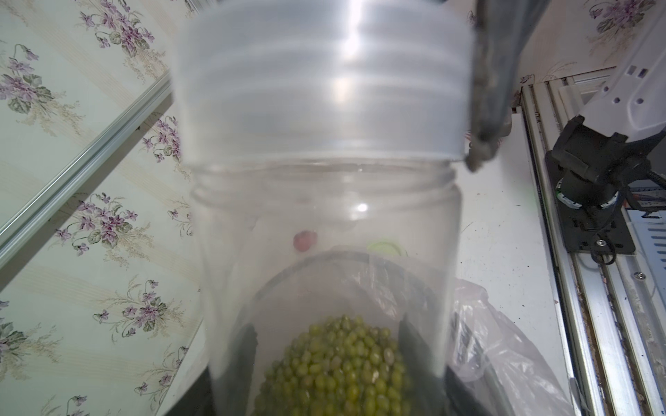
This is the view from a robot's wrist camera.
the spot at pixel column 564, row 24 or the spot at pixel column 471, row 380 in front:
spot at pixel column 471, row 380
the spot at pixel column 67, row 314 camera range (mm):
429
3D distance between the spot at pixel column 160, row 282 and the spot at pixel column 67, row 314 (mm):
150
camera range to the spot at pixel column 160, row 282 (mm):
554
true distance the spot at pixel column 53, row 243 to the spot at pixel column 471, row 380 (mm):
646
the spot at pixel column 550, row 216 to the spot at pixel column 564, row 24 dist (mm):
392
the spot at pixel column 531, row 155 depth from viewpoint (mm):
480
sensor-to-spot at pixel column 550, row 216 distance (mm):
400
